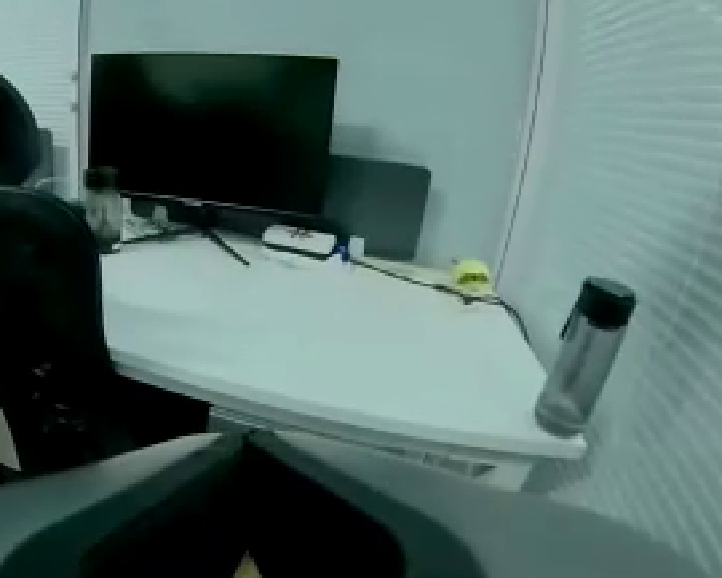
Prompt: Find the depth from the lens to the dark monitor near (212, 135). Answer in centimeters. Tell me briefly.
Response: Depth: 80.8 cm.

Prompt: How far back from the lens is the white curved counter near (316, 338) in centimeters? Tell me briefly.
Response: 61.5 cm or so.

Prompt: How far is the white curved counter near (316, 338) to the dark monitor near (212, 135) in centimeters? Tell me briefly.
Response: Roughly 52.9 cm in a straight line.

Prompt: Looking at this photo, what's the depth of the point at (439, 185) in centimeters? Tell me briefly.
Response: 98.3 cm, roughly.

